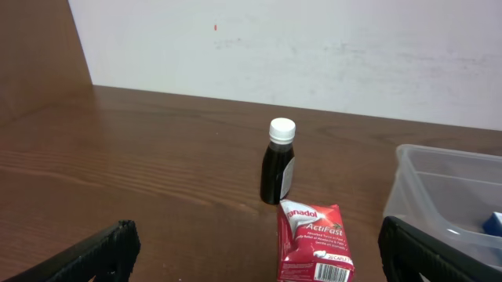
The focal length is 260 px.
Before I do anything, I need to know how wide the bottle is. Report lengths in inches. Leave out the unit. 1.5
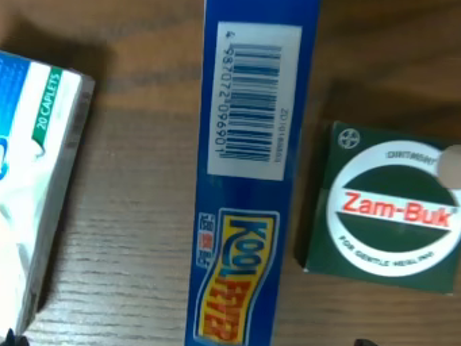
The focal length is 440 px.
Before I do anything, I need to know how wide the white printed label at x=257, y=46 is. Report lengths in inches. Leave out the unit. 0.7
